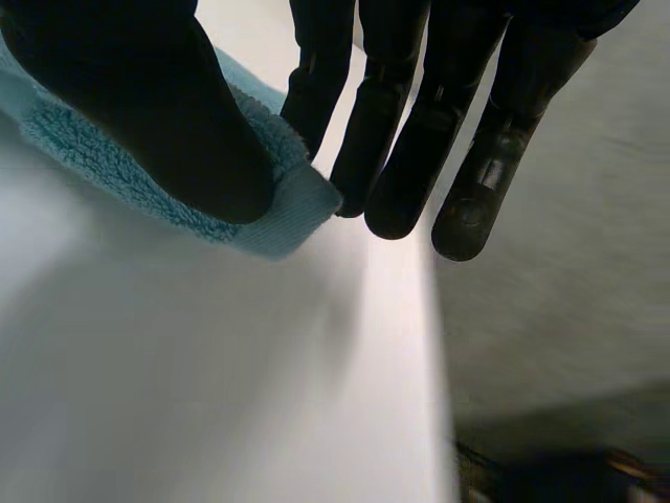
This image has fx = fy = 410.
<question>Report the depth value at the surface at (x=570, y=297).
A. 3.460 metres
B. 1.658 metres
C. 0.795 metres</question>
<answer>C. 0.795 metres</answer>
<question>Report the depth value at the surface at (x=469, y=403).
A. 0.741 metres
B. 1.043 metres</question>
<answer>B. 1.043 metres</answer>
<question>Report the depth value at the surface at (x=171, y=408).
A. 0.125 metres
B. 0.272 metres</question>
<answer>A. 0.125 metres</answer>
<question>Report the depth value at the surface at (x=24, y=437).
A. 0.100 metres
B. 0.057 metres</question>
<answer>A. 0.100 metres</answer>
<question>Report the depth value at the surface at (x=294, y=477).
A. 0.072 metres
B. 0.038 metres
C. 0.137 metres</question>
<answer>C. 0.137 metres</answer>
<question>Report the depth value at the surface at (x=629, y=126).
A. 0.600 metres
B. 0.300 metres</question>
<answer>A. 0.600 metres</answer>
